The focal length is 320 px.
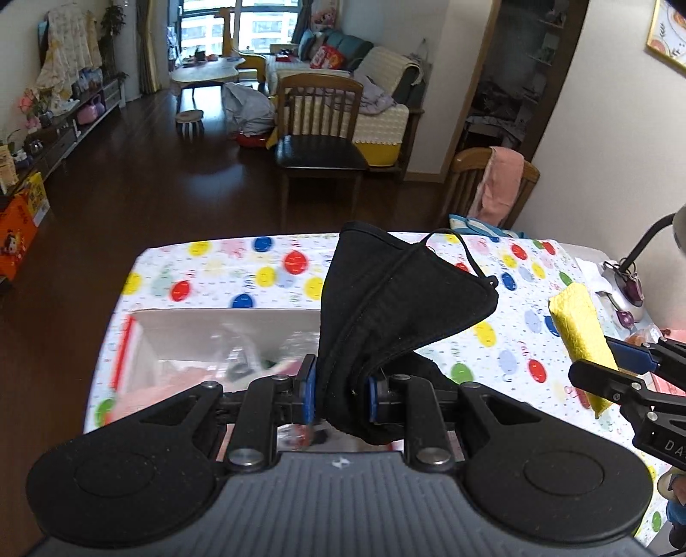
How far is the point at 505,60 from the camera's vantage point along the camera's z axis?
8.664 feet

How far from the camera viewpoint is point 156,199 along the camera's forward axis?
68.20 inches

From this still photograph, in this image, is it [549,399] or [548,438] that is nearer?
[548,438]

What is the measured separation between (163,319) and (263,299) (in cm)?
17.4

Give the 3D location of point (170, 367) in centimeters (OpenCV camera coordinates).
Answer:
(-22.3, 10.8, 37.2)

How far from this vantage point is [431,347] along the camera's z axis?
453 mm

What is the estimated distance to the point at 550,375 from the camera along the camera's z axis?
0.441m

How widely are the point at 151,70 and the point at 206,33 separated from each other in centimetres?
90.1

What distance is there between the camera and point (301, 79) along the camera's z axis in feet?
4.445

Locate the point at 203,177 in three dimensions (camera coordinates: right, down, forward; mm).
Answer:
(-914, -727, 1924)

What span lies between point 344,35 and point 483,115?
5.426ft

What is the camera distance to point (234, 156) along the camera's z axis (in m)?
2.138

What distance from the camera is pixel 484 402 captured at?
0.078 meters

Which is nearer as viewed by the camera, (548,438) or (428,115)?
(548,438)

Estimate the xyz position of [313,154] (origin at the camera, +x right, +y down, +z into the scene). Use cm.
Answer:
(-12.6, -62.2, 142.8)

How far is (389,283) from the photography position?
0.151m

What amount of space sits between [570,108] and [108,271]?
2.131m

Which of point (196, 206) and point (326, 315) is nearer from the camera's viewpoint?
point (326, 315)

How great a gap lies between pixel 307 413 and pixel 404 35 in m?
2.513

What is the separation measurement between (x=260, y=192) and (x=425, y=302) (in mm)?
1887

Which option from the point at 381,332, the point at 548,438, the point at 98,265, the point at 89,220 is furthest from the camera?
the point at 89,220

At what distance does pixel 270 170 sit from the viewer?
203.5cm

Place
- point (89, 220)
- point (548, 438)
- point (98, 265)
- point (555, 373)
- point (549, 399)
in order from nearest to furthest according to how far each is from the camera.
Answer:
point (548, 438) < point (549, 399) < point (555, 373) < point (98, 265) < point (89, 220)
